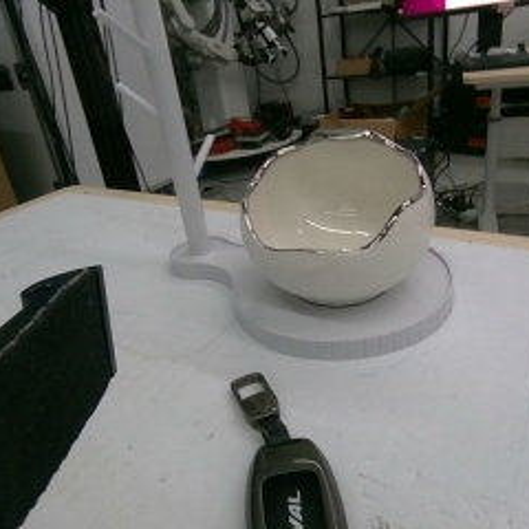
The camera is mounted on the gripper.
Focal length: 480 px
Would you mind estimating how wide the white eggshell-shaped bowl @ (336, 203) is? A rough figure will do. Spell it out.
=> Five inches.
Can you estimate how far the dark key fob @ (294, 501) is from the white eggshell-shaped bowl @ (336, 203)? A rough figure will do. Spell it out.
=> Nine inches.
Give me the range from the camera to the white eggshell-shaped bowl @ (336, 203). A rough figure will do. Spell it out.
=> Fifteen inches.
